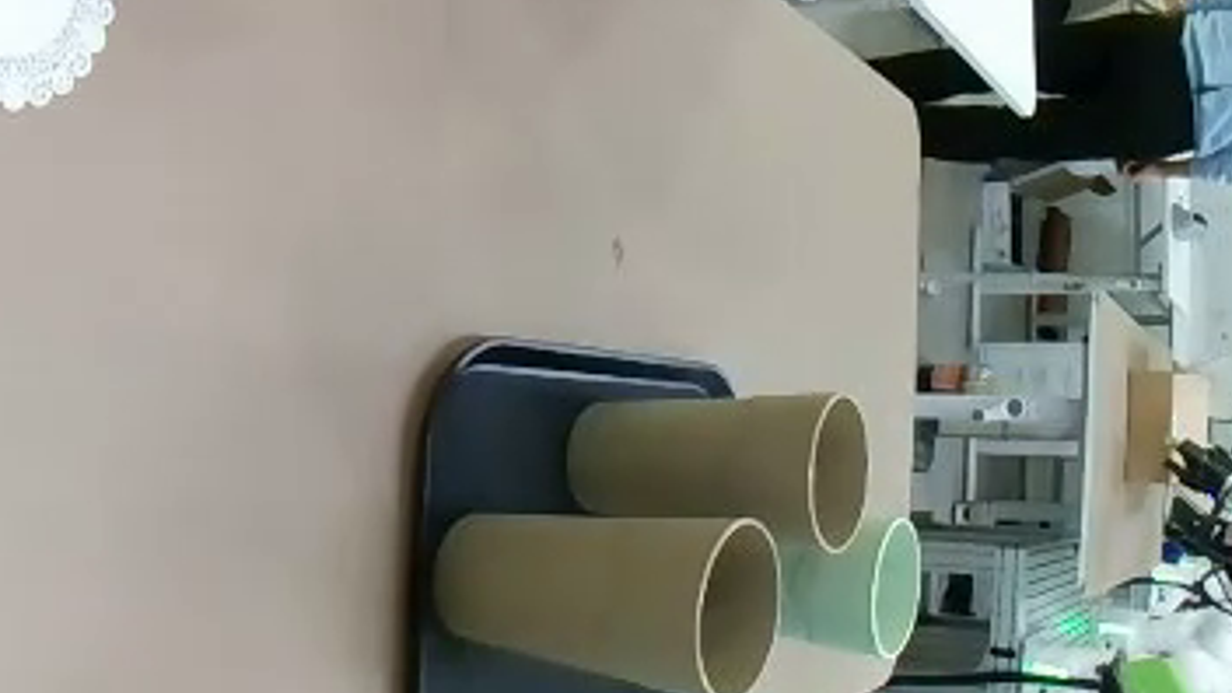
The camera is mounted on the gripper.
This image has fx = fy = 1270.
<question>So how long's the tan cup at x=656, y=603?</question>
<answer>6.7 inches</answer>
<question>What is the depth value of the tan cup at x=656, y=603?</question>
<answer>21.5 inches</answer>
<question>Quick check: width of the tan cup at x=656, y=603?</question>
<answer>2.8 inches</answer>
